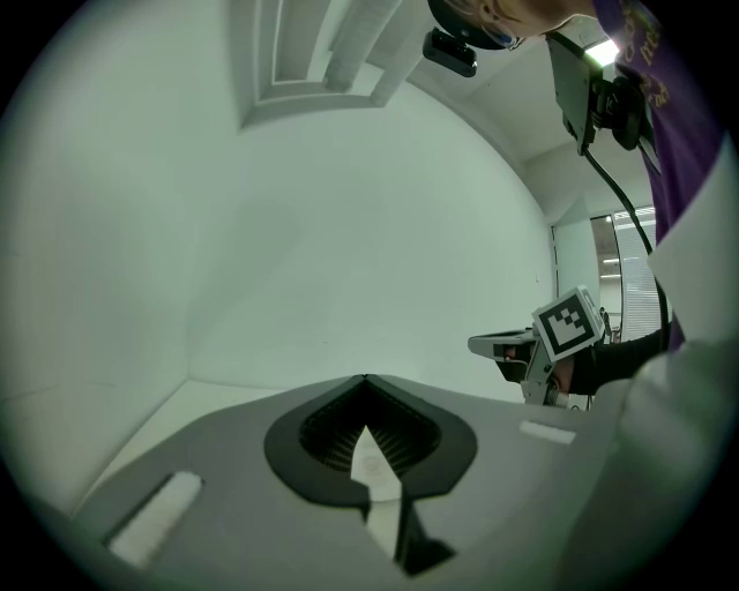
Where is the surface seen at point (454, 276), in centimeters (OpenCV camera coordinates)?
(37.5, -7.9, 73.0)

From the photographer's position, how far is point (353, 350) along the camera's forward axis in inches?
20.75

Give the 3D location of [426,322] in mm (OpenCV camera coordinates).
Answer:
(220, 111, 654)

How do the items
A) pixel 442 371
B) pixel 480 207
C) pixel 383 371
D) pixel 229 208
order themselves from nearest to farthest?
pixel 229 208
pixel 383 371
pixel 442 371
pixel 480 207

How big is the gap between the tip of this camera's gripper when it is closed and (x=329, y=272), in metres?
0.428

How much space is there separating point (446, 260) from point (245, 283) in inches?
28.94

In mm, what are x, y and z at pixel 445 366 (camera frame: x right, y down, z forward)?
(330, 319, 701)

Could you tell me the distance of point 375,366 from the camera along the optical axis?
558 mm

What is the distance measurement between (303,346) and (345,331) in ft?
0.435

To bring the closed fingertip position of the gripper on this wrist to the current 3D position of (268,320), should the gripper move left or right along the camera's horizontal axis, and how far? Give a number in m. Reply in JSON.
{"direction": "left", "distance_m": 0.281}

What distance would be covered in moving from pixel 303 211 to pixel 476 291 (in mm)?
842

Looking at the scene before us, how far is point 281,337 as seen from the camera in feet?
1.445

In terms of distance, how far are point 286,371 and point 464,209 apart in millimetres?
1039

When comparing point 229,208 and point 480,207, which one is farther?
point 480,207

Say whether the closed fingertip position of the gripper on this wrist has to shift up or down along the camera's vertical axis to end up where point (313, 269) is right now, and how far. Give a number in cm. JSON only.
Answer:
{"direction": "up", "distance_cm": 12.4}

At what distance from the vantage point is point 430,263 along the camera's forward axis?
2.192 ft

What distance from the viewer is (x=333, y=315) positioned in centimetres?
50.4

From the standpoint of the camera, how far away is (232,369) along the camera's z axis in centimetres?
37.9

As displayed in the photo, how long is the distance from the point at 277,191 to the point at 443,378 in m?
0.945

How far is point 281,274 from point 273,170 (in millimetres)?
330

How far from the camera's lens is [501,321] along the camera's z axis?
935mm

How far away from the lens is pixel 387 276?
0.583m

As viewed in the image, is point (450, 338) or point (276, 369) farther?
point (450, 338)

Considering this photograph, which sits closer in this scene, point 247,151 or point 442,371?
point 247,151

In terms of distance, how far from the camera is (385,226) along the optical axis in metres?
0.584

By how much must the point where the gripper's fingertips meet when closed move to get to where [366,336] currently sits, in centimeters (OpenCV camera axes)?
(-1.9, 8.2, 43.7)

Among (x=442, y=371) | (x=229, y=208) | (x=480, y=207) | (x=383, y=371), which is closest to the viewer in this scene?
(x=229, y=208)
